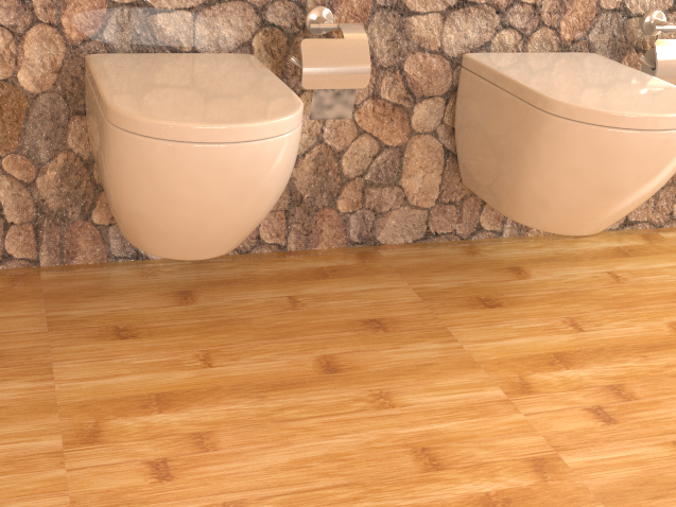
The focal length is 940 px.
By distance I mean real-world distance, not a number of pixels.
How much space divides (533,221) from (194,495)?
3.38ft

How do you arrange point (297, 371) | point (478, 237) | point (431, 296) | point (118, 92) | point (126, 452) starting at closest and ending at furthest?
point (126, 452) < point (118, 92) < point (297, 371) < point (431, 296) < point (478, 237)

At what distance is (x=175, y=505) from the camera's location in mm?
1469

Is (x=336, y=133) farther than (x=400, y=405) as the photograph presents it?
Yes

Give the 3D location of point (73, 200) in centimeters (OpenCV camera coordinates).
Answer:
(-59, -12, 206)

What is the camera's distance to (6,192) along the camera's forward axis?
2003 mm

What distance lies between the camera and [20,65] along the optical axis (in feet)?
6.22

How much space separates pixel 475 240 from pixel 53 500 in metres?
1.37

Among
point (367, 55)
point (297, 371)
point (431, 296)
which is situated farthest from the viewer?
point (431, 296)

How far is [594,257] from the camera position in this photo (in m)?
2.49

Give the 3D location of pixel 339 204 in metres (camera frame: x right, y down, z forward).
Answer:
(0.00, -0.12, 2.30)

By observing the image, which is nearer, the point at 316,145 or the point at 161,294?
the point at 161,294

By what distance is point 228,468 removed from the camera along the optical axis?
1565mm

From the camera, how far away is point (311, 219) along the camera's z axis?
7.51 feet

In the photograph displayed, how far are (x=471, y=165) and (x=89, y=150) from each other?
2.96ft

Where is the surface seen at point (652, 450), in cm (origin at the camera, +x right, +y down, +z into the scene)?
(55, 35, 174)

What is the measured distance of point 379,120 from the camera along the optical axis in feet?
7.34

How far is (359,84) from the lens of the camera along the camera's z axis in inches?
79.2

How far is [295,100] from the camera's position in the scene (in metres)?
1.74

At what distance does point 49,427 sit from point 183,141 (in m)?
0.54

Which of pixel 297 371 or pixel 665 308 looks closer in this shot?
pixel 297 371

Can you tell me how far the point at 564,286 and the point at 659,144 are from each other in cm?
52

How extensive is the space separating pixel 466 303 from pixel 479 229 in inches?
13.7
